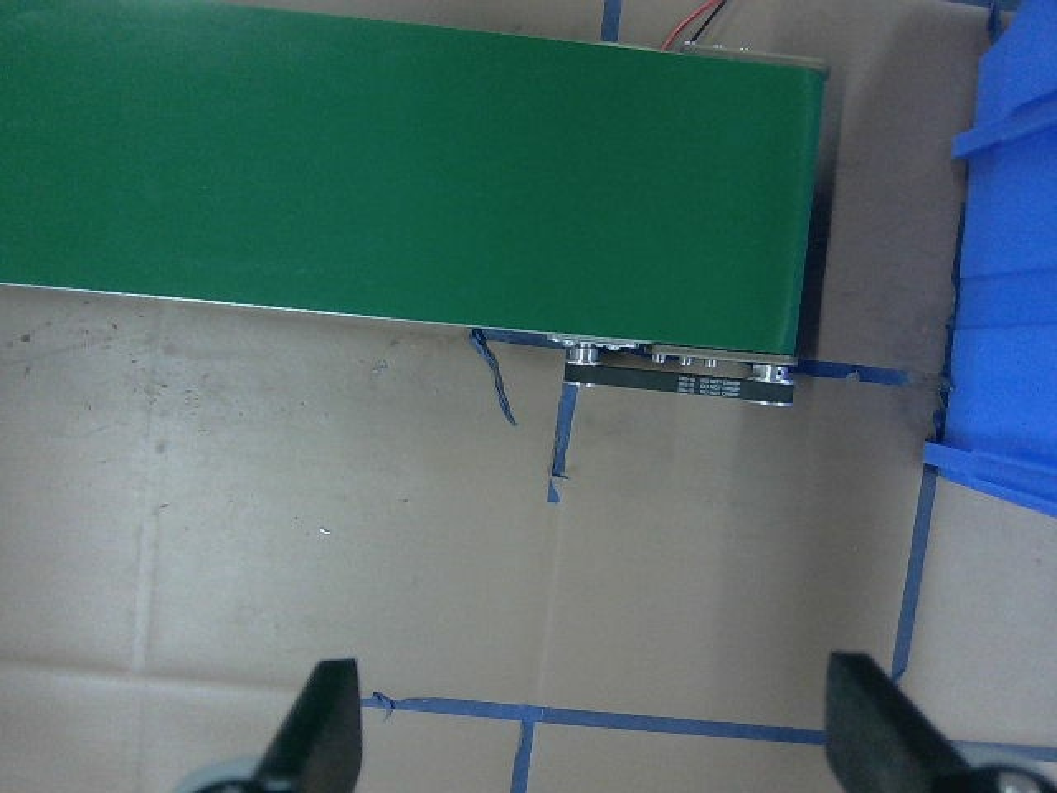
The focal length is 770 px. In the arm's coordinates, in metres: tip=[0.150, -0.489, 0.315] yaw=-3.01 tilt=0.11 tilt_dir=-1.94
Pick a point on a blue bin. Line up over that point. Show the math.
Blue bin: pixel (996, 450)
Going straight down, the gripper lands at: (526, 482)
Gap right in the picture ≈ 0.261 m
Gap up in the picture ≈ 0.019 m
Picture right, in the arm's axes = (cos(yaw), sin(yaw)) = (cos(-3.01), sin(-3.01)) = (-0.991, -0.131)
Picture up, in the arm's axes = (-sin(yaw), cos(yaw)) = (0.131, -0.991)
Move = gap right · picture right + gap up · picture up = 0.261 · (-0.991, -0.131) + 0.019 · (0.131, -0.991) = (-0.256, -0.053) m
New position = tip + move = (0.150, -0.489) + (-0.256, -0.053) = (-0.106, -0.542) m
Length of the move = √((-0.256)² + (-0.053)²) = 0.261 m
Lined up already (within 0.02 m)? 0.261 ≥ 0.02, so no
